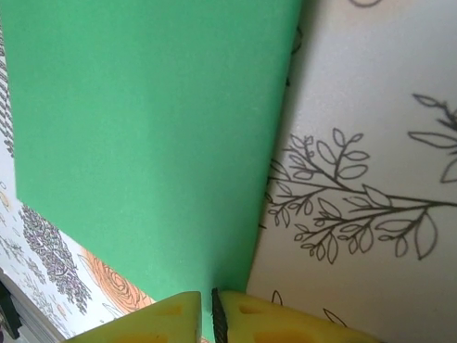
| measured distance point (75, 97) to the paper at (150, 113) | 1.2 inches |
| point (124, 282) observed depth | 5.0 inches |
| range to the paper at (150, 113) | 3.1 inches |
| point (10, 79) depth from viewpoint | 4.6 inches |
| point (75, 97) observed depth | 3.8 inches |
